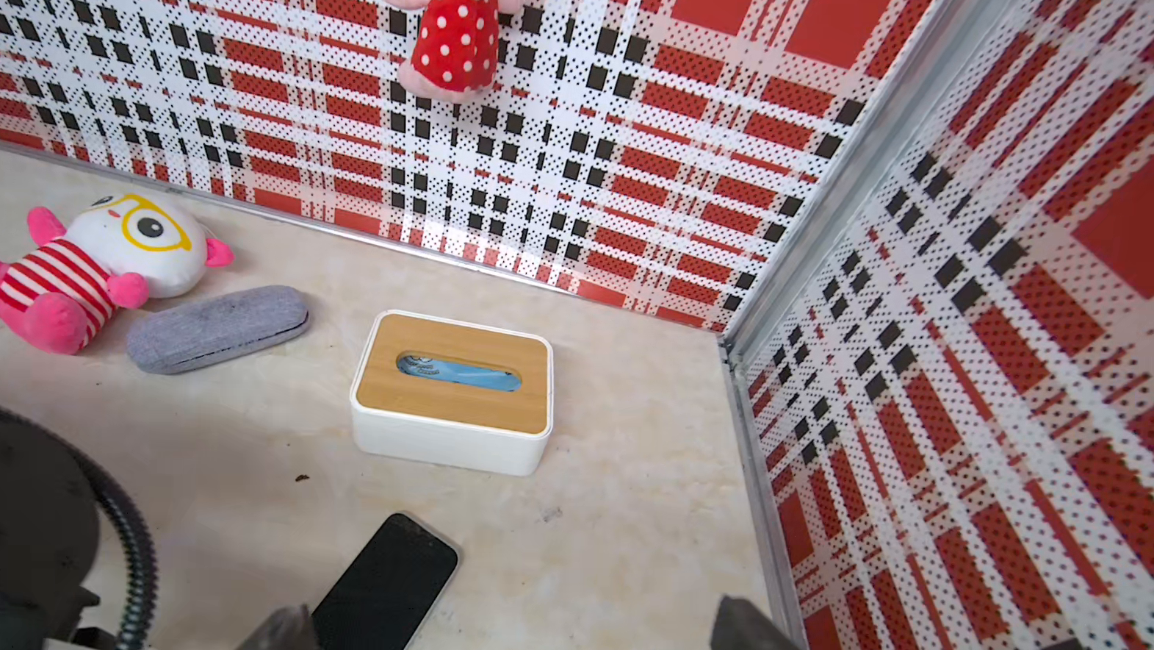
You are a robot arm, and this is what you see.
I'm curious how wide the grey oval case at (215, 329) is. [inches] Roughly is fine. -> 2in.
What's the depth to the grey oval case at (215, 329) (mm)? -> 473mm.
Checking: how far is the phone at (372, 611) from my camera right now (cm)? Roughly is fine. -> 37cm.
